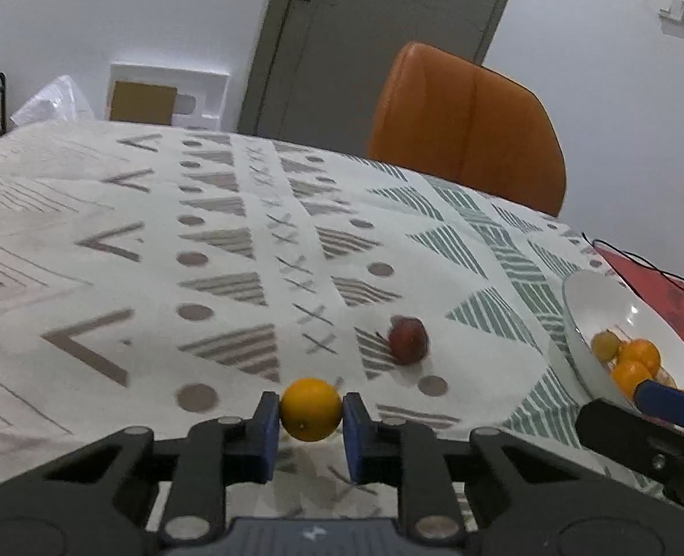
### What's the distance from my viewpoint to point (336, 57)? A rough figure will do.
Roughly 147cm from the viewpoint.

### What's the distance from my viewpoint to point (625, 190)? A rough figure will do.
Roughly 95cm from the viewpoint.

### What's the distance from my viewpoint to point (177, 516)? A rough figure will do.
Roughly 6cm from the viewpoint.

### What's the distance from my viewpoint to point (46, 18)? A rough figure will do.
Roughly 108cm from the viewpoint.

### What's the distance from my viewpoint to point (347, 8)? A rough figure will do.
Roughly 136cm from the viewpoint.

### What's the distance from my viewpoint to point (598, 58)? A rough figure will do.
Roughly 100cm from the viewpoint.

